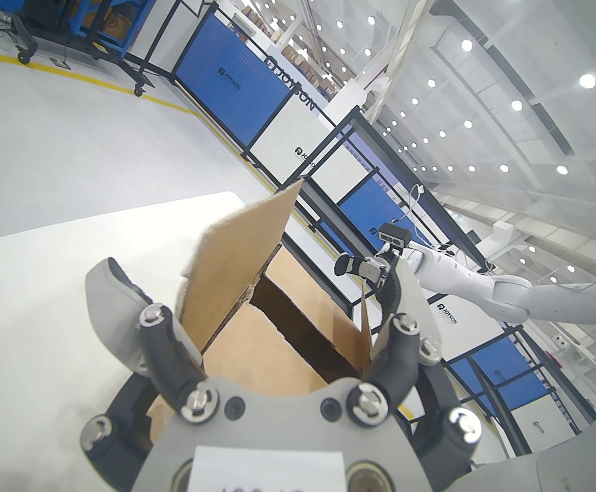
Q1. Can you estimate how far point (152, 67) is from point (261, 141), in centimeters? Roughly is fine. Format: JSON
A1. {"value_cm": 168}

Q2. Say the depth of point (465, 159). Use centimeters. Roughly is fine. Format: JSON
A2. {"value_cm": 552}

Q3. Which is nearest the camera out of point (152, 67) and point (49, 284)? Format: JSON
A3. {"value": "point (49, 284)"}

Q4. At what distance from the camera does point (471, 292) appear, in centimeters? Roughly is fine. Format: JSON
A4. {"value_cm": 58}

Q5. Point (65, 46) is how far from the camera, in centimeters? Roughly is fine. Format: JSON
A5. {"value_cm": 162}

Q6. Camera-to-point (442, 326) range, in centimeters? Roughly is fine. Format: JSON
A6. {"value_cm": 336}

